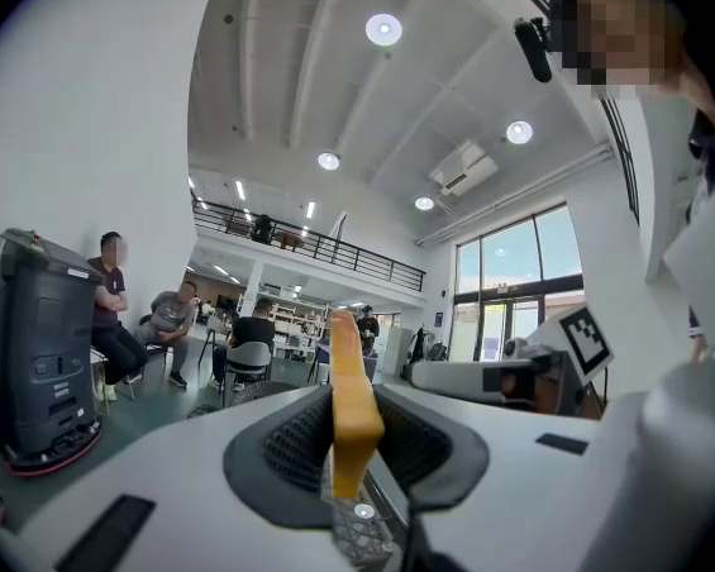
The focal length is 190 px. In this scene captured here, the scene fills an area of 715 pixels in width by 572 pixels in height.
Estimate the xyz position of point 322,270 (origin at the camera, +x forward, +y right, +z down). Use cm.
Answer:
(524.3, -98.2, -44.6)

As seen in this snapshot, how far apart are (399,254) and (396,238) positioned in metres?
0.64

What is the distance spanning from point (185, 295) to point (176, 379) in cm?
97.2

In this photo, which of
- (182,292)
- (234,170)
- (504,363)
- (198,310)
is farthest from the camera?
(198,310)

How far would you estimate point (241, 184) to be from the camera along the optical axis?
5.98m

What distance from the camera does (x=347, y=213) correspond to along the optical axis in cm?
626.0

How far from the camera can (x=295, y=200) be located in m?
6.66

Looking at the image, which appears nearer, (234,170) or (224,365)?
(224,365)

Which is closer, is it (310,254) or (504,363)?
(504,363)

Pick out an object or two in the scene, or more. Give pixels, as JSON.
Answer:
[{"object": "bread slice", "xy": [352, 389]}]

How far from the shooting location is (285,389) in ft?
3.42

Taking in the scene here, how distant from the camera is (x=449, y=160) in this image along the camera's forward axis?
13.390ft

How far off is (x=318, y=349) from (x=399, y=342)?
3492 mm

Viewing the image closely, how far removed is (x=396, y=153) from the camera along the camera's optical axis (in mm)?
4801

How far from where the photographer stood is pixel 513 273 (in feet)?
13.31

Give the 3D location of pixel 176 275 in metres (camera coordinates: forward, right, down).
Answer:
(2.255, -2.790, -0.199)

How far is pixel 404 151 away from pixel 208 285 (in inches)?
372.85

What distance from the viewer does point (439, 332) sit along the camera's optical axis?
212.52 inches
